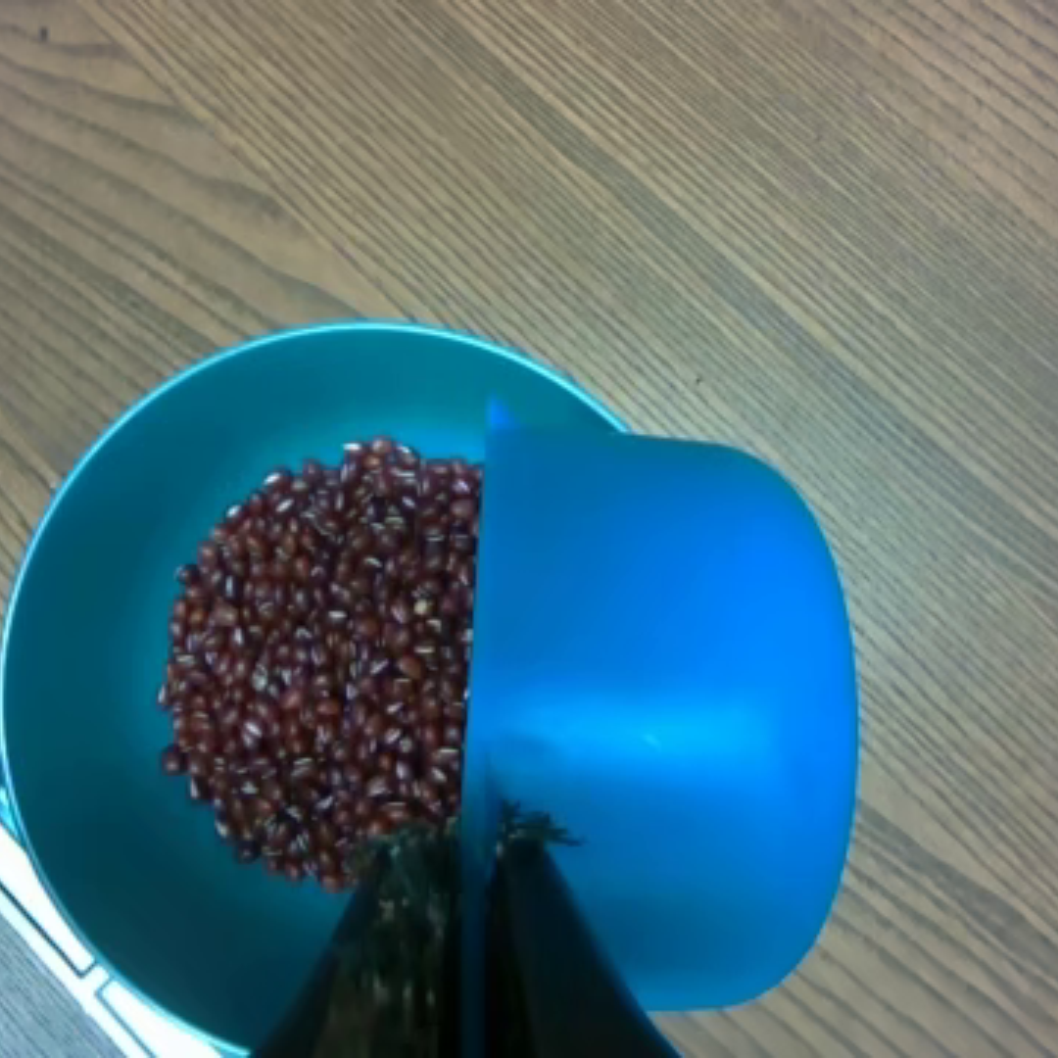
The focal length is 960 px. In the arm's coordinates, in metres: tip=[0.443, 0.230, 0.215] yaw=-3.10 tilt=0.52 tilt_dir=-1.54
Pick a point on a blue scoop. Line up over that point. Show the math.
Blue scoop: pixel (662, 662)
Going straight down, the gripper lands at: (487, 694)
Error right in the picture ≈ 0.016 m
Error up in the picture ≈ 0.022 m
Picture right, in the arm's axes = (cos(yaw), sin(yaw)) = (cos(-3.10), sin(-3.10)) = (-0.999, -0.042)
Picture up, in the arm's axes = (-sin(yaw), cos(yaw)) = (0.042, -0.999)
Move = error right × picture right + error up × picture up = 0.016 × (-0.999, -0.042) + 0.022 × (0.042, -0.999) = (-0.015, -0.023) m
Target = tip + move = (0.443, 0.230) + (-0.015, -0.023) = (0.428, 0.207) m
Length of the move = √((-0.015)² + (-0.023)²) = 0.027 m
Lined up before moving (within 0.02 m)? 0.027 ≥ 0.02, so no
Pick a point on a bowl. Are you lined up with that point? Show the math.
Bowl: pixel (207, 930)
Going straight down, the gripper lands at: (487, 694)
Error right in the picture ≈ -0.069 m
Error up in the picture ≈ -0.053 m
Picture right, in the arm's axes = (cos(yaw), sin(yaw)) = (cos(-3.10), sin(-3.10)) = (-0.999, -0.042)
Picture up, in the arm's axes = (-sin(yaw), cos(yaw)) = (0.042, -0.999)
Move = error right × picture right + error up × picture up = -0.069 × (-0.999, -0.042) + (-0.053) × (0.042, -0.999) = (0.067, 0.056) m
Target = tip + move = (0.443, 0.230) + (0.067, 0.056) = (0.510, 0.286) m
Length of the move = √(0.067² + 0.056²) = 0.087 m
Lined up (within 0.02 m)? 0.087 ≥ 0.02, so no
